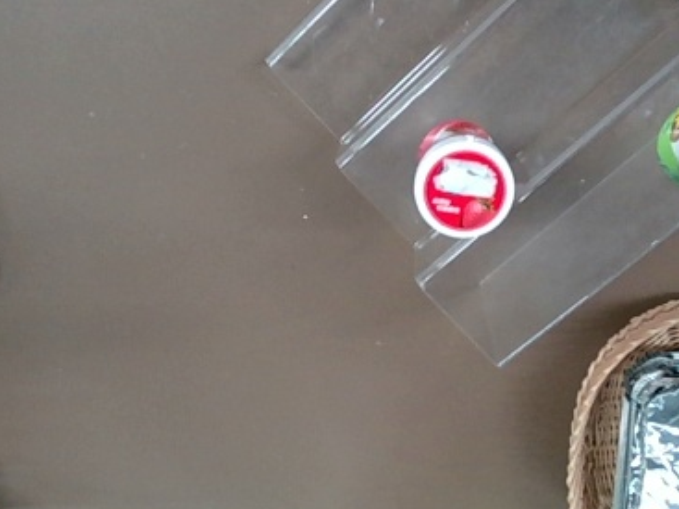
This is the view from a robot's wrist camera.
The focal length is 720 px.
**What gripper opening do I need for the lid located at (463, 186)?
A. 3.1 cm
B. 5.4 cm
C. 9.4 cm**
B

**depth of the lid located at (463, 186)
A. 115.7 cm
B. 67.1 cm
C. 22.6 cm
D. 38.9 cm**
D

